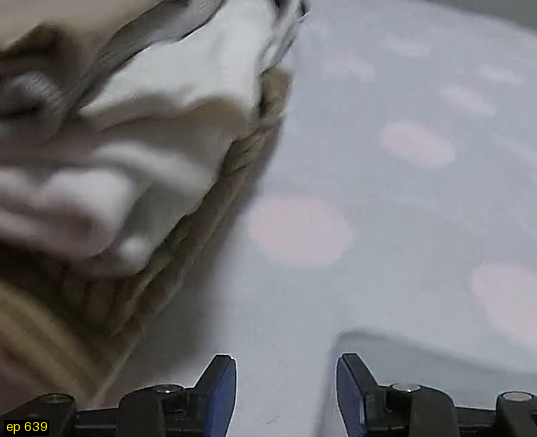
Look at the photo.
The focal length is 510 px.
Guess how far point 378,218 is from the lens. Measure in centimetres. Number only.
34.4
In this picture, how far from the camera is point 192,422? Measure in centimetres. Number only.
9.6
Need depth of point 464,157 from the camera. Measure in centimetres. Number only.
43.0
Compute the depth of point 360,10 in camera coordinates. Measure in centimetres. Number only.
89.8
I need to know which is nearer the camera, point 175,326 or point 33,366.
point 33,366
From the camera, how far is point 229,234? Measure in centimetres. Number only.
31.7
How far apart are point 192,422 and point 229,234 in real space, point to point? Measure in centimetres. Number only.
22.4
